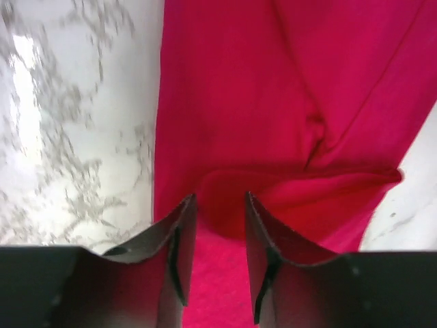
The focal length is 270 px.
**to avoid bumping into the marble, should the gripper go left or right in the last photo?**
right

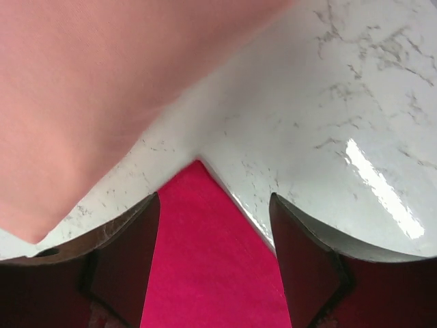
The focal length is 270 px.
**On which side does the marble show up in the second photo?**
right

